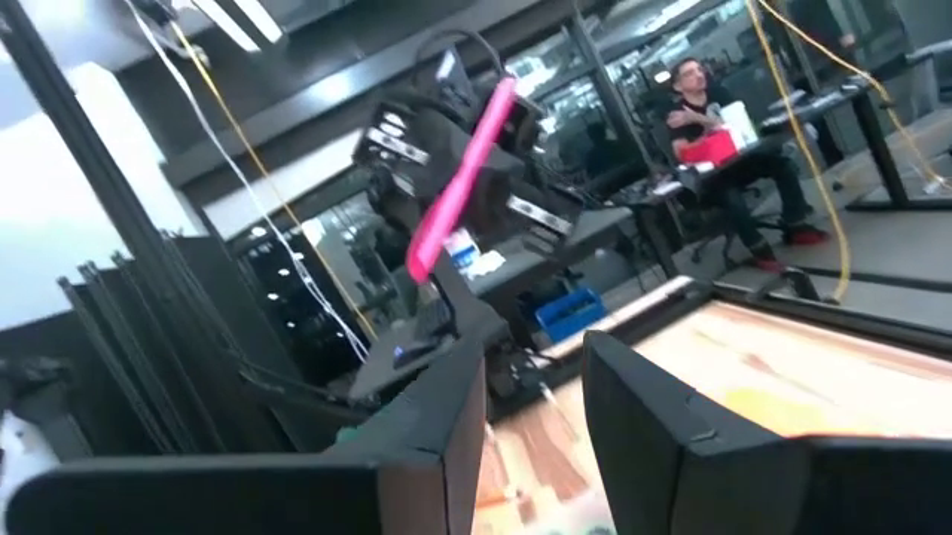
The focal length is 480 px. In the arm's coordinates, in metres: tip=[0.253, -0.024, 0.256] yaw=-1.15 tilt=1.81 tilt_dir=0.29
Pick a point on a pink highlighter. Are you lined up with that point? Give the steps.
Pink highlighter: pixel (463, 170)
Going straight down, the gripper lands: below the image
Error right in the image ~ 0.008 m
Error up in the image ~ 0.220 m
Image right, in the arm's axes = (cos(yaw), sin(yaw)) = (cos(-1.15), sin(-1.15)) = (0.408, -0.913)
Image up, in the arm's axes = (-sin(yaw), cos(yaw)) = (0.913, 0.408)
Move = error right * image right + error up * image up = 0.008 * (0.408, -0.913) + 0.220 * (0.913, 0.408) = (0.204, 0.082) m
Goal = tip + move = (0.253, -0.024) + (0.204, 0.082) = (0.457, 0.058) m
Distance to move = sqrt(0.204**2 + 0.082**2) = 0.220 m
Lined up (within 0.02 m)? 0.220 >= 0.02, so no
